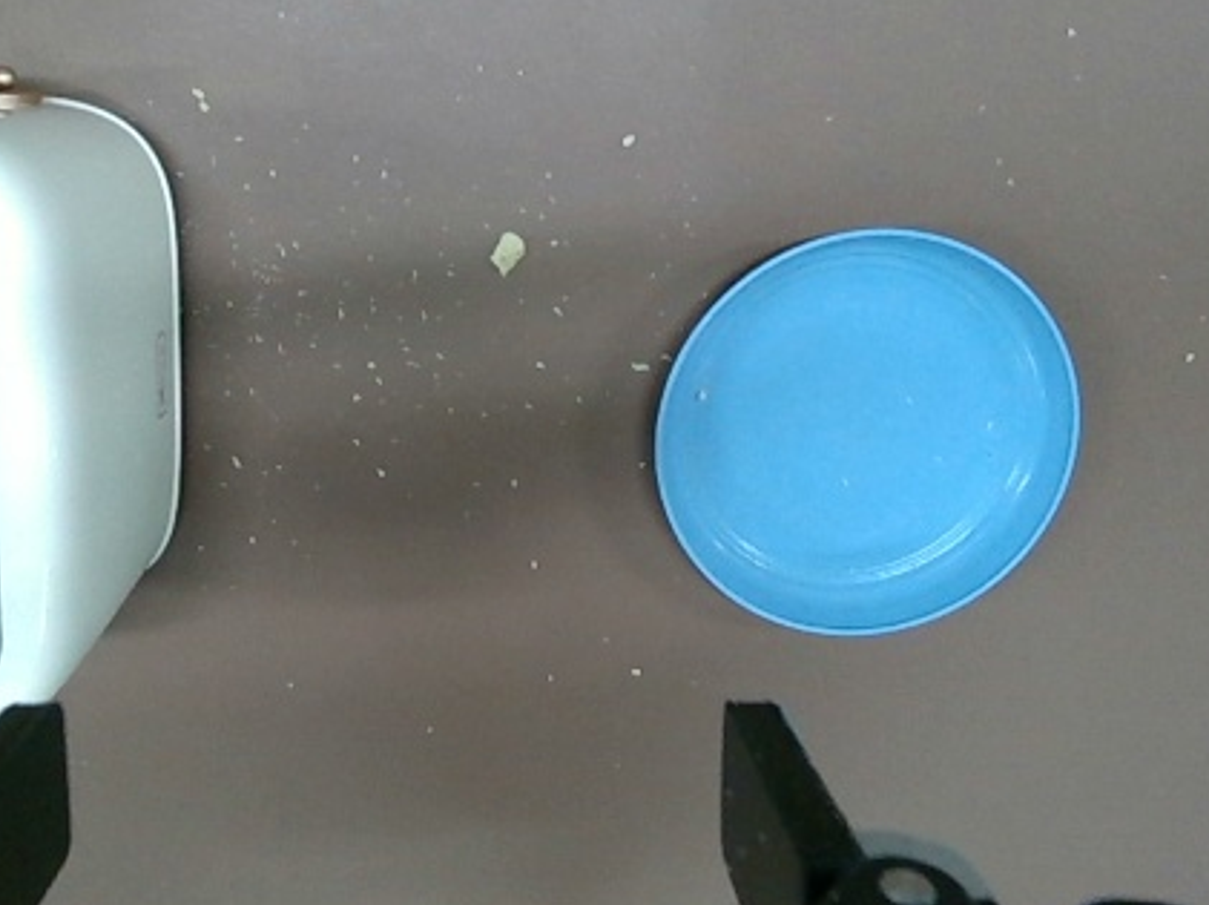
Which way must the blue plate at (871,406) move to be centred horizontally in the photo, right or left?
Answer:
left
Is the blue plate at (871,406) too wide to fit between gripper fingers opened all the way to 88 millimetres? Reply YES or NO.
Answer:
YES
